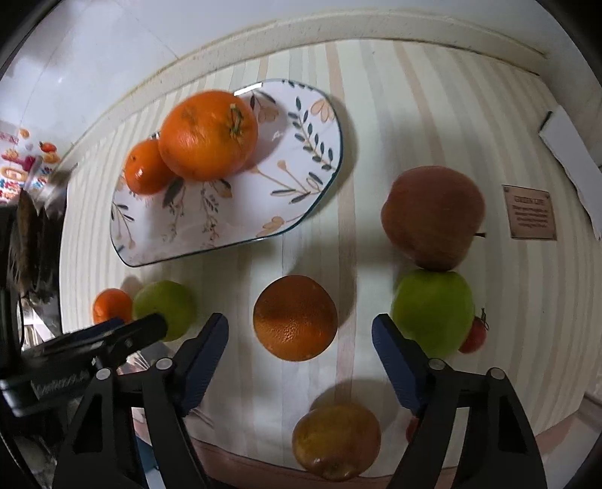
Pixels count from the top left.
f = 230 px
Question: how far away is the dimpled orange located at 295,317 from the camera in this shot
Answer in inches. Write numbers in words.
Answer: five inches

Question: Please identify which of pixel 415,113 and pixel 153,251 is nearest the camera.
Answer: pixel 415,113

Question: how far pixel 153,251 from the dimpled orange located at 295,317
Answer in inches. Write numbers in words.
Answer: seven inches

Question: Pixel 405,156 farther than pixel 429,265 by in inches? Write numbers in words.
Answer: two inches

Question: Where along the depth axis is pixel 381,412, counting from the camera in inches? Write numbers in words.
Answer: six inches

